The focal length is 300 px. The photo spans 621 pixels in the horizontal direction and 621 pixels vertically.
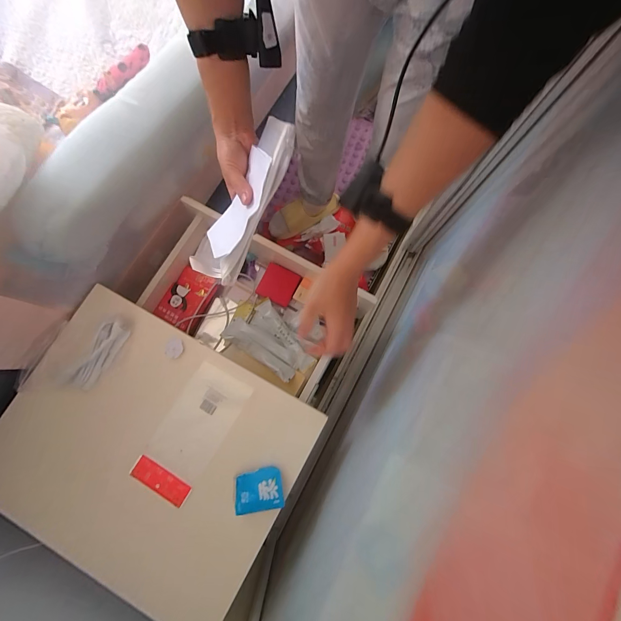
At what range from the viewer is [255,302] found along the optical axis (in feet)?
2.154

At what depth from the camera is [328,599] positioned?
0.428m

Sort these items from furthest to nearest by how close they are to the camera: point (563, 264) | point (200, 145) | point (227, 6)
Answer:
point (200, 145) > point (227, 6) > point (563, 264)

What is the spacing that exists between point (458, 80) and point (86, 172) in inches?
20.38

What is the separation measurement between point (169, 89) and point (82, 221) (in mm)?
310

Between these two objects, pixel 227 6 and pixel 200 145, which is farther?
pixel 200 145

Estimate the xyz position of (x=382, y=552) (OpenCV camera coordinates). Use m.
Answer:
(0.099, 0.332, 0.413)

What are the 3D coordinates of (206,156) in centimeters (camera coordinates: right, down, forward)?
(-22.3, -33.0, 64.5)

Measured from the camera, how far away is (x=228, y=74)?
0.376 m

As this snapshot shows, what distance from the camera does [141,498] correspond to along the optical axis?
1.718 feet

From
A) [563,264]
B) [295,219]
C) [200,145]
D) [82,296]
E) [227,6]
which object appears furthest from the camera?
[295,219]

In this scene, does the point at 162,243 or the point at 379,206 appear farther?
the point at 162,243

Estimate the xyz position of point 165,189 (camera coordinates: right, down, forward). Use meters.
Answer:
(-0.281, -0.235, 0.584)

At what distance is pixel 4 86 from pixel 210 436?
80.0cm

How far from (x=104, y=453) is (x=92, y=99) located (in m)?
0.619

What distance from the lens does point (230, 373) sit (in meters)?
0.506

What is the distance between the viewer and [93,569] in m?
0.474

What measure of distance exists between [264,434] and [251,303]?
27.9cm

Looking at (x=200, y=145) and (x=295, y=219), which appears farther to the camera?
(x=295, y=219)

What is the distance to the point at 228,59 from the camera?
0.357m

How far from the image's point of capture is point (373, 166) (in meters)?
0.371

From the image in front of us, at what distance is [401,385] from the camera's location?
0.413 metres

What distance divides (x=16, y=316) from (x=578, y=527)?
2.057 ft
